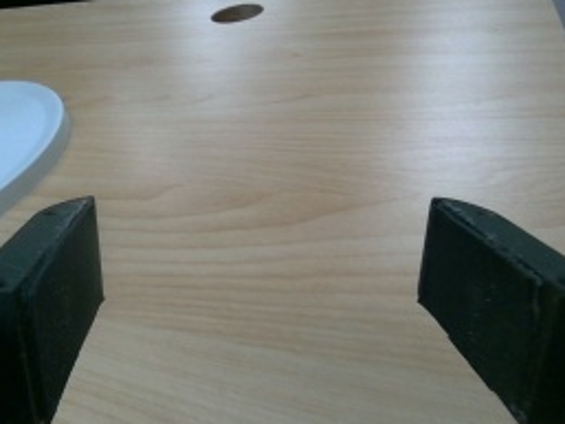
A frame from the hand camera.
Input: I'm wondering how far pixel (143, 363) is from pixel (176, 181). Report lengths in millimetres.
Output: 109 mm
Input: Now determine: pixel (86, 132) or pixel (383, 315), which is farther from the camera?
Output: pixel (86, 132)
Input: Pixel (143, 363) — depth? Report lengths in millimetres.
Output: 165 mm
